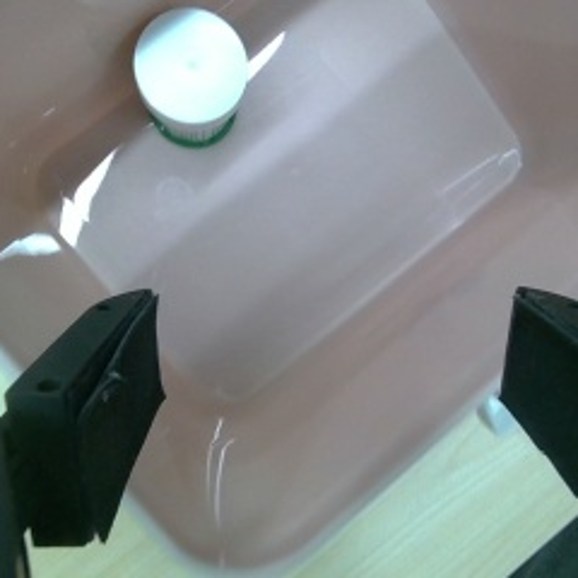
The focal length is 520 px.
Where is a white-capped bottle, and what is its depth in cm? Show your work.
Pixel: (191, 75)
Endpoints: (136, 78), (246, 78)
Size in the image = 246 − 136 = 110 px
True size ≈ 3.8 cm
Depth = focal length × true size / size in the image = 520 × 3.8 / 110 = 18.0 cm
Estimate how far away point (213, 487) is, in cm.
16.7
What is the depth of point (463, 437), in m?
0.27
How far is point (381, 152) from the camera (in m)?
0.25
